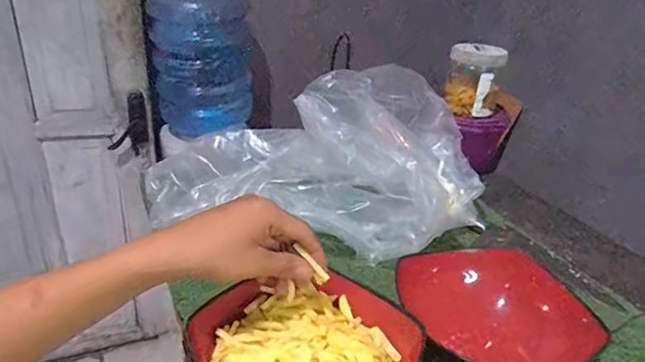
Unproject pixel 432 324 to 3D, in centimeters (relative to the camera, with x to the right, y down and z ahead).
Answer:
(11.7, 15.3, 52.0)

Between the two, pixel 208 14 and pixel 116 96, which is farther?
pixel 116 96

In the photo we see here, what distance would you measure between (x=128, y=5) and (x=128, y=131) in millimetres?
367

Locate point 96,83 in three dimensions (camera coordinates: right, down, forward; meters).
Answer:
(-0.601, -0.260, 1.304)

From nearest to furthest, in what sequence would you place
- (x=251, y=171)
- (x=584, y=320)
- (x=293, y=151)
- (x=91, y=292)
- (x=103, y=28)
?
(x=91, y=292), (x=584, y=320), (x=251, y=171), (x=293, y=151), (x=103, y=28)

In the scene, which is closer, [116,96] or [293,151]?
[293,151]

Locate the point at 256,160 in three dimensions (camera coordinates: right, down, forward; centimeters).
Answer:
(-8.5, -2.7, 63.4)

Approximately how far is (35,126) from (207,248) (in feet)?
3.934

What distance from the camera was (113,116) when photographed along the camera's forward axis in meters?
1.372

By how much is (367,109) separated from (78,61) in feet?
2.984

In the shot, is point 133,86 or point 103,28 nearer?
point 103,28

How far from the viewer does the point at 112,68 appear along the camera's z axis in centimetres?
127.6

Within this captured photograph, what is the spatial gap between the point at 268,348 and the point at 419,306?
19.3 centimetres

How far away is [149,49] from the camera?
1.277 m

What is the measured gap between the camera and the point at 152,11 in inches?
47.04

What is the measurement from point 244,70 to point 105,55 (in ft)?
1.166

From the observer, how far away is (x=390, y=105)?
27.32 inches

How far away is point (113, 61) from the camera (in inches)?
49.94

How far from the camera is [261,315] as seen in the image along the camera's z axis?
453 millimetres

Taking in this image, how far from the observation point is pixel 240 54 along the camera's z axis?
1.349 metres

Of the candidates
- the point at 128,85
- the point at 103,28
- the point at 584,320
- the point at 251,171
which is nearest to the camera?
the point at 584,320

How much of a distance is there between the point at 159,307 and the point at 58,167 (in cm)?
58.5

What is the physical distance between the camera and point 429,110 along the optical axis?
722 millimetres
